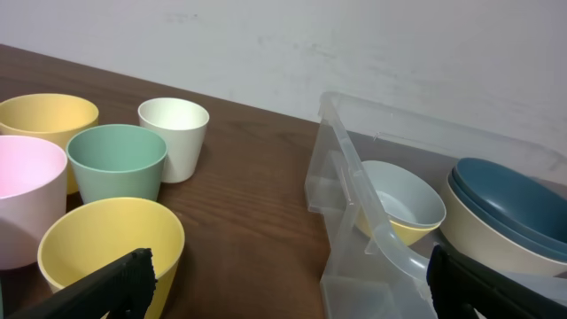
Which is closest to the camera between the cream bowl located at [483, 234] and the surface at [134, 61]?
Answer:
The cream bowl located at [483, 234]
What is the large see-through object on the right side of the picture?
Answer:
It is a clear plastic bin with dishes in it.
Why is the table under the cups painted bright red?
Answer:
The table isn't bright red; it is dark brown.
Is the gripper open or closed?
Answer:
It is open.
